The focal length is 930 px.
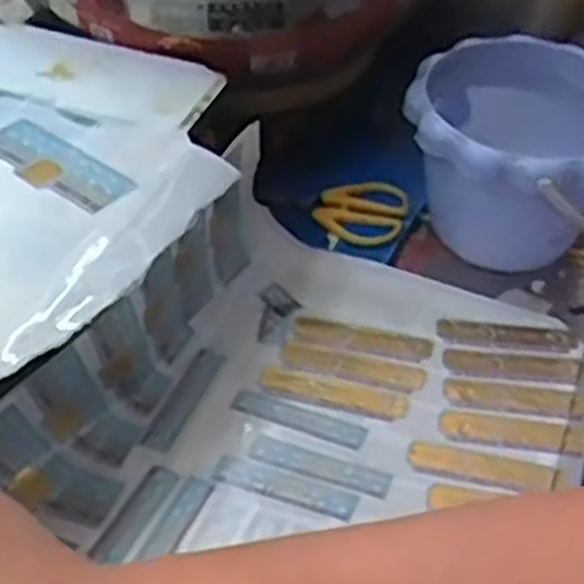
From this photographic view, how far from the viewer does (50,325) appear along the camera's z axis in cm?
43.9

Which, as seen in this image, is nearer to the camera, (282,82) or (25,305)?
(25,305)

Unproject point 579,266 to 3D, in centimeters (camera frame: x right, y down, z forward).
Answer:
(20.8, -1.9, 66.8)

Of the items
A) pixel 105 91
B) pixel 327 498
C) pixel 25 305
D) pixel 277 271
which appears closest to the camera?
pixel 25 305

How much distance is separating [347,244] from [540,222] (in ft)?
0.446

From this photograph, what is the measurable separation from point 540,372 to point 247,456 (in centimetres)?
19.8

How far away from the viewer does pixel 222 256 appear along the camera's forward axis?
621 mm

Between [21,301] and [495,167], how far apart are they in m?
0.292

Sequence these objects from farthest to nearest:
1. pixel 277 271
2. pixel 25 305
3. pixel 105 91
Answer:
pixel 277 271, pixel 105 91, pixel 25 305

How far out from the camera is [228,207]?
611 mm

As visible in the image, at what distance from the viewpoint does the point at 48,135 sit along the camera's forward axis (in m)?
0.539

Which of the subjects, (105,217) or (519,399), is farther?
(519,399)

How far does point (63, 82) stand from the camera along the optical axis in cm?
57.7

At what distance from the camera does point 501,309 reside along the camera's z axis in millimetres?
632

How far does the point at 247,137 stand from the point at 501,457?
0.812 ft

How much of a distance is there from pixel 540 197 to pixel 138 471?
0.962ft

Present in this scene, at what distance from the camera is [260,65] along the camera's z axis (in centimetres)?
60.4

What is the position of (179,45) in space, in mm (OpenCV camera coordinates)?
(-68, -150, 592)

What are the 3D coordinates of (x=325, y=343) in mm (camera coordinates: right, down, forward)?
(21, 33, 601)

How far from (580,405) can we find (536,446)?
1.81 inches

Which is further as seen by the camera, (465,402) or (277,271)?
(277,271)

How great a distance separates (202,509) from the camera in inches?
20.32

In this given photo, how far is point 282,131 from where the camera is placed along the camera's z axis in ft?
2.453
